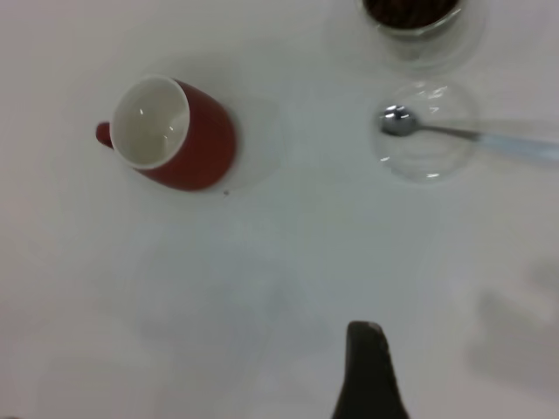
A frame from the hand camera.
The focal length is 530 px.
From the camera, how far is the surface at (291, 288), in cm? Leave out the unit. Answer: 47.6
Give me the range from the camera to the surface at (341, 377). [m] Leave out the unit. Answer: 0.448
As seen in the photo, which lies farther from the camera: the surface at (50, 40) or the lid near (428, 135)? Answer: surface at (50, 40)
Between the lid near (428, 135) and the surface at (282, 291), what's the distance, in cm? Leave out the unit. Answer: 18.6
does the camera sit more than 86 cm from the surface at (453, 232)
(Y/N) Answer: N.
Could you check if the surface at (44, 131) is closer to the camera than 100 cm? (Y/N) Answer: Y.
